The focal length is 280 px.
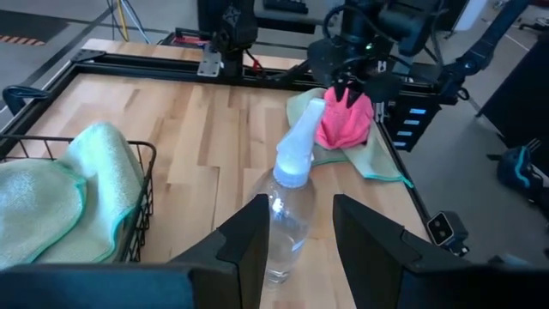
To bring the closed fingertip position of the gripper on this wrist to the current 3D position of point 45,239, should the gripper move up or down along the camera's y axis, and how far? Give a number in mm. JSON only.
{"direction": "down", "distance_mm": 67}

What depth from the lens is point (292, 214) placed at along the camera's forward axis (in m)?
0.274

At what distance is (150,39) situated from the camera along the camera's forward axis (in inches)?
96.82

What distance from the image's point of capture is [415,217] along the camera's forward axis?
504 millimetres

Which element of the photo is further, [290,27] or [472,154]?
[472,154]

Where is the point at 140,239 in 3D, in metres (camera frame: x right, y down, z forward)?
(-0.188, 0.114, 0.379)

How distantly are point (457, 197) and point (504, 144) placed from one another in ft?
3.092

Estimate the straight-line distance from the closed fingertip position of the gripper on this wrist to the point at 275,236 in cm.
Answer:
19.6

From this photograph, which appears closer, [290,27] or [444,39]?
[290,27]

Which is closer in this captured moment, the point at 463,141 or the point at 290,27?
the point at 290,27

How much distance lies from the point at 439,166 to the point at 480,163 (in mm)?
376

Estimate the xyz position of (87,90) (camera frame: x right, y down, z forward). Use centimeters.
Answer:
(-43.2, -15.1, 62.5)

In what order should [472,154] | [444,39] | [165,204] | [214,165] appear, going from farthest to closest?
[444,39]
[472,154]
[214,165]
[165,204]

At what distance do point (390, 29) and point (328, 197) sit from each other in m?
0.289

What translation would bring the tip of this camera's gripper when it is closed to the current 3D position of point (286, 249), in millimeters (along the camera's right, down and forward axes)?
(1, 81, 191)

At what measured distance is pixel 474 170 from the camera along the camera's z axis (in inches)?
78.54

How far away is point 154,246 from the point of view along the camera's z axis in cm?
40.4

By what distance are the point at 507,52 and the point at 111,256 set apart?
4.995 meters

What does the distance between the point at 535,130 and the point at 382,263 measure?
2.800 meters

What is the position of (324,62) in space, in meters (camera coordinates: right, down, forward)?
(0.078, -0.155, 0.454)

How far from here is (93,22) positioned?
8.747ft

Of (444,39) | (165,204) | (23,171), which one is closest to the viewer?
(23,171)

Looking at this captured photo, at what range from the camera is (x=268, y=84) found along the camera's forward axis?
0.730 metres

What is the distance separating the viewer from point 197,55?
31.12 inches

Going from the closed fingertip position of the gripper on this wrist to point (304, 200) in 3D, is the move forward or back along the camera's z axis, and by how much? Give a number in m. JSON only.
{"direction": "forward", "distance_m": 0.165}

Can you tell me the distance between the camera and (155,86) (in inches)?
26.53

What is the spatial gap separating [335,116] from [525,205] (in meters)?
2.012
